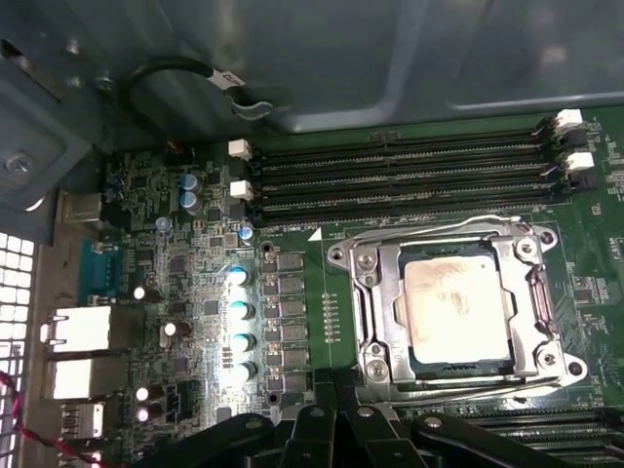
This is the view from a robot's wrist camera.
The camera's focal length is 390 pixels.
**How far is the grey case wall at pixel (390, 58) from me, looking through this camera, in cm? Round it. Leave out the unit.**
15

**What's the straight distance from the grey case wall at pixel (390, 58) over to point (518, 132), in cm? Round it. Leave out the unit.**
8

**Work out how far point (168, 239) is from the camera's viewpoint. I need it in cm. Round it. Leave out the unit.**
18

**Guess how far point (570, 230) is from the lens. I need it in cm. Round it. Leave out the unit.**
17

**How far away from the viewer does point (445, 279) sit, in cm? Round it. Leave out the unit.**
16

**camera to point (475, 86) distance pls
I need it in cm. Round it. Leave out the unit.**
17

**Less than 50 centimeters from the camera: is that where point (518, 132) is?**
Yes

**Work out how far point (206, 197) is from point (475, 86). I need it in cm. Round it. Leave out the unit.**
13

